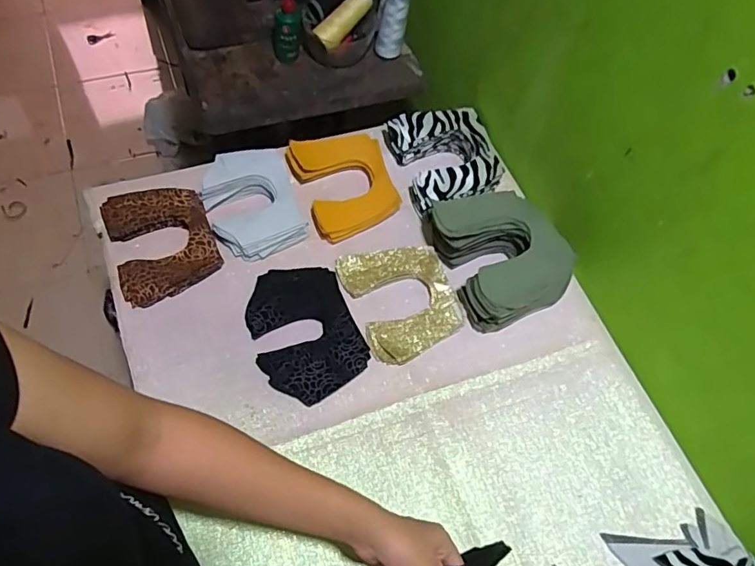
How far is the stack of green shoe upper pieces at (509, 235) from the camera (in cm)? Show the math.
Opposite edges: (448, 200), (512, 323)
Actual size ≈ 18.3 cm
Size in the image = √((512 - 448)² + (323 - 200)²) = 139 px
Focal length ≈ 510 px
Distance = focal length · actual size / size in the image = 510 · 18.3 / 139 = 67.1 cm
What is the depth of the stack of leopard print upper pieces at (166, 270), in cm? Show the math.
Opposite edges: (138, 191), (174, 296)
Actual size ≈ 14.9 cm
Size in the image = √((174 - 138)² + (296 - 191)²) = 111 px
Distance = focal length · actual size / size in the image = 510 · 14.9 / 111 = 68.5 cm
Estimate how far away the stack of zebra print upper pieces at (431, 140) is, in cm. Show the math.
Opposite edges: (427, 110), (459, 198)
Actual size ≈ 13.6 cm
Size in the image = √((459 - 427)² + (198 - 110)²) = 94 px
Distance = focal length · actual size / size in the image = 510 · 13.6 / 94 = 73.8 cm
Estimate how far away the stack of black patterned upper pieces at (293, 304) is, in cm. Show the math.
Opposite edges: (271, 270), (328, 396)
Actual size ≈ 17.2 cm
Size in the image = √((328 - 271)² + (396 - 270)²) = 138 px
Distance = focal length · actual size / size in the image = 510 · 17.2 / 138 = 63.6 cm
